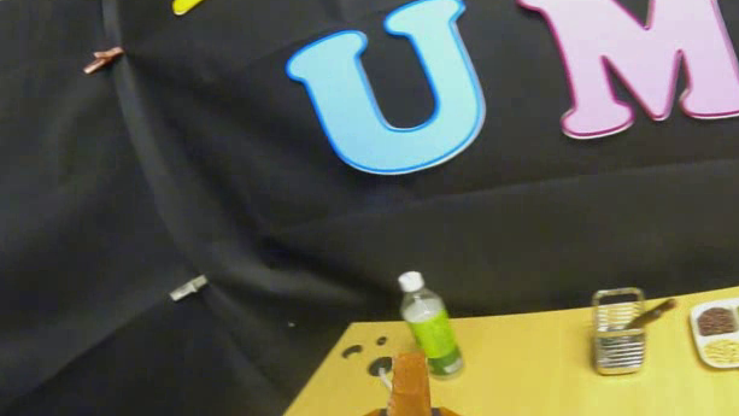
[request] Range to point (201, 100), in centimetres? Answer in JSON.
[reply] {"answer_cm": 79.0}
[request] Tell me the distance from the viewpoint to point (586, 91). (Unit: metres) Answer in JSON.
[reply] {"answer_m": 0.504}
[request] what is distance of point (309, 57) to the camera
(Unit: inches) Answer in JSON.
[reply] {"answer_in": 25.9}
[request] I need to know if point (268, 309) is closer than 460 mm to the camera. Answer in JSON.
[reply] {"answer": false}
